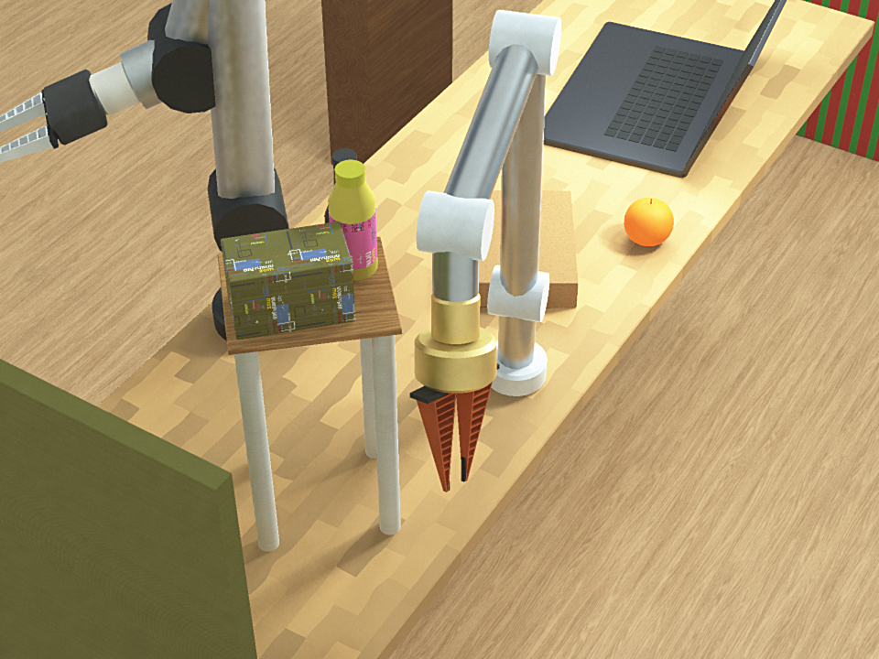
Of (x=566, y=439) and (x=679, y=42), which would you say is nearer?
(x=679, y=42)

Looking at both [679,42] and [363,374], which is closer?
[363,374]

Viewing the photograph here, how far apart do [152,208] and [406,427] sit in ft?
5.957

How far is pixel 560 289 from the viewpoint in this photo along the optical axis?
2018 mm

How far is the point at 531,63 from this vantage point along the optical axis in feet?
5.108

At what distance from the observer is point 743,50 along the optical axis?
2474 millimetres

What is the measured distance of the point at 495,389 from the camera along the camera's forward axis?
6.299ft

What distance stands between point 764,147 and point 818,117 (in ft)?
4.784

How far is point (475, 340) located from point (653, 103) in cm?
94.9

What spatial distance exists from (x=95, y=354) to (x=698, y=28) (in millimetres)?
1411

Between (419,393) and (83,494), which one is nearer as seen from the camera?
(83,494)

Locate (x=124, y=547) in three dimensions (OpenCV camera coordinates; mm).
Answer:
(-268, 186, 1320)

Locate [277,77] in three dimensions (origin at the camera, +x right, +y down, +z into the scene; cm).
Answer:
(-41.1, -64.1, 393.5)

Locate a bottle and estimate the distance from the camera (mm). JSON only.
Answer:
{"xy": [355, 216], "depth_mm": 1540}

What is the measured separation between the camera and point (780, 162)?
12.025 ft

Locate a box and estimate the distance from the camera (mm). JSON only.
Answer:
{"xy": [288, 280], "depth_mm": 1494}

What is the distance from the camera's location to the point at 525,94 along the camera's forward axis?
5.079 feet

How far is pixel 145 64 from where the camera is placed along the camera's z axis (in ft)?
5.713

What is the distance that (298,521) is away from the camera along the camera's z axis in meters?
1.773
